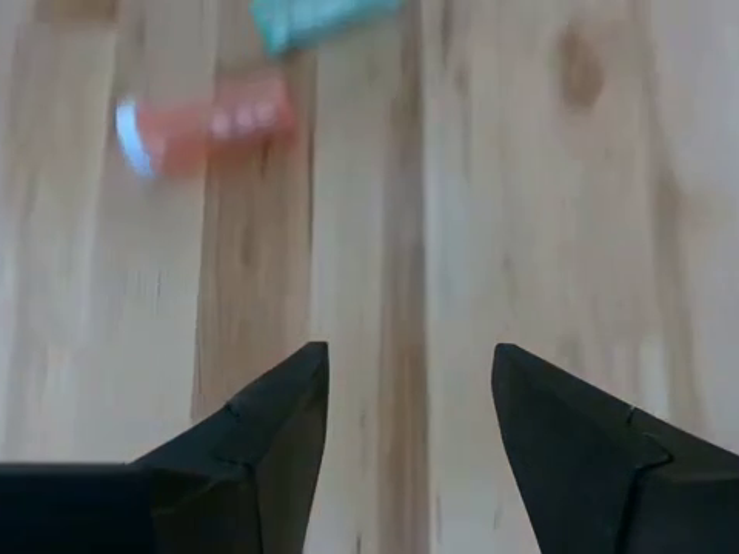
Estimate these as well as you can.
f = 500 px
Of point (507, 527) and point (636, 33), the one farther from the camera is point (636, 33).
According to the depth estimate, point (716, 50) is 20.3 centimetres from the camera.
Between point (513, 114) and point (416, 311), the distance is 9.0 centimetres.
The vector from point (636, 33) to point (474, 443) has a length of 18.0 centimetres.
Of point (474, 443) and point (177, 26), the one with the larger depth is point (177, 26).
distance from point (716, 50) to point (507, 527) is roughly 20.8 centimetres
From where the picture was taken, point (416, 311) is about 18.9 centimetres away.
